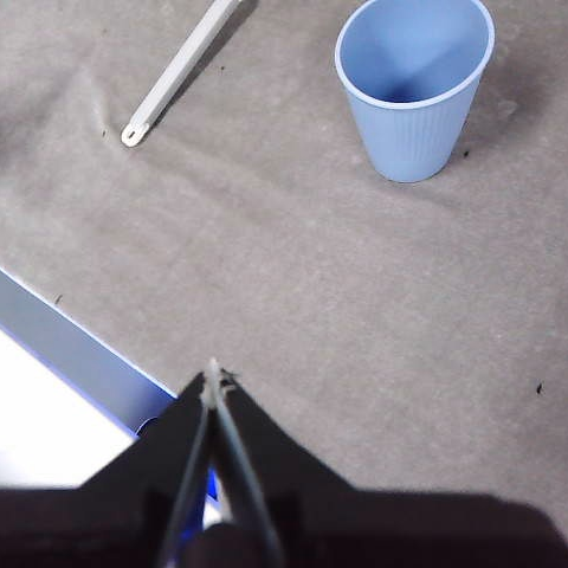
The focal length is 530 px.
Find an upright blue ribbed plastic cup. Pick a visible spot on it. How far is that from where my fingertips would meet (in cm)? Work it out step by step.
Where the fingertips would meet: pixel (213, 385), depth ≈ 13.4 cm
Upright blue ribbed plastic cup: pixel (412, 89), depth ≈ 36.8 cm
Forward = object depth - fingertip depth = 36.8 - 13.4 = 23.4 cm
Right of the fingertips ≈ 13.6 cm
Down from the fingertips ≈ -15.9 cm
Straight-line distance = √(forward² + right² + down²) = √(23.4² + 13.6² + (-15.9)²) = 31.4 cm
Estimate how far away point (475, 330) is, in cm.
34.0
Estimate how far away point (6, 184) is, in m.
0.51
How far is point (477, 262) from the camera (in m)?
0.35
